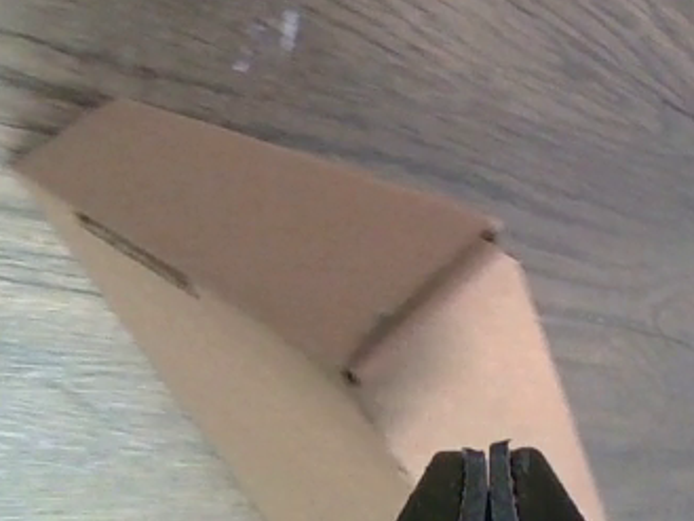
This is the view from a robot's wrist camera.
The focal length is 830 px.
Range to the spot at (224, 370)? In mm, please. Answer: 159
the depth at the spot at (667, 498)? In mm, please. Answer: 447
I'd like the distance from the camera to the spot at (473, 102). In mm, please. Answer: 280
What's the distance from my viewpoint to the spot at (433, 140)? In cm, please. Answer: 27.4
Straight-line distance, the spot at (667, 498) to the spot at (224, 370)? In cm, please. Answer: 36.8
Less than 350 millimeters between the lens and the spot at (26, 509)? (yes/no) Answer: yes
